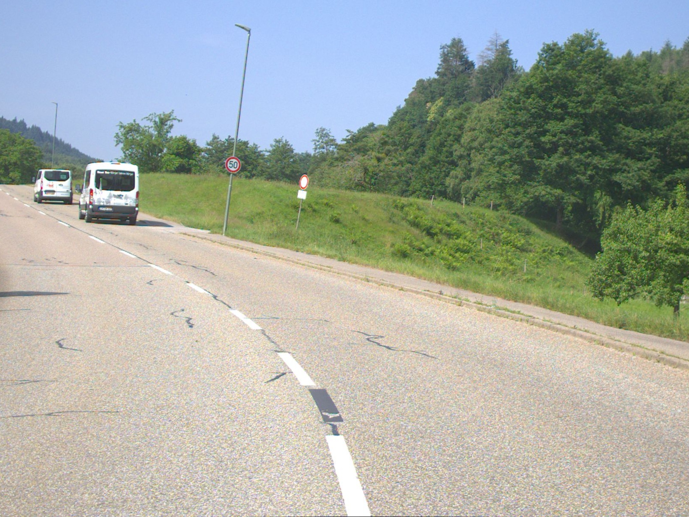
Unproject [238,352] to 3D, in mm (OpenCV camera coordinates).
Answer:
(-1194, 1051, 16604)

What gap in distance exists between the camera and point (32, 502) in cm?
811

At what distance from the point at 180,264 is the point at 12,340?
53.6 ft

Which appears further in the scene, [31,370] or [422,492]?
[31,370]

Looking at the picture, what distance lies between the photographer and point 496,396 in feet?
42.4

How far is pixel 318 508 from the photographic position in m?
8.09

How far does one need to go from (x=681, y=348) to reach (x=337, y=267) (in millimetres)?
17162

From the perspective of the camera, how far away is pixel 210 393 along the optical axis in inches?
517

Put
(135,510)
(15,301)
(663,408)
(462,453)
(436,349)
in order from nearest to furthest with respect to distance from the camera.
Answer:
(135,510) < (462,453) < (663,408) < (436,349) < (15,301)

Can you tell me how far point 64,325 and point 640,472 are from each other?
39.0 feet

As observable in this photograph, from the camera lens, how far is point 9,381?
13869 mm

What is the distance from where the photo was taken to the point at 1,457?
9580mm

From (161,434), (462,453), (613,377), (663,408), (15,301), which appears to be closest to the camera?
(462,453)

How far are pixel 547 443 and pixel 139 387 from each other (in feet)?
14.9

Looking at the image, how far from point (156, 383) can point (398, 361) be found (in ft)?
10.00

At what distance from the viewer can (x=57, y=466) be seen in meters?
9.24

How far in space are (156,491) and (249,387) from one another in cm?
505

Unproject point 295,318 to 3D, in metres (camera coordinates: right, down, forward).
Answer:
(-0.70, 0.84, 21.03)

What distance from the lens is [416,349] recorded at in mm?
17087

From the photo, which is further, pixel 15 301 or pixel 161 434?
pixel 15 301

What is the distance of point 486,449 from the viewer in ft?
33.1

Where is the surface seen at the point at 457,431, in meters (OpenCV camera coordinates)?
(0.83, 1.27, 10.89)

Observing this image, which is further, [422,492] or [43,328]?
[43,328]
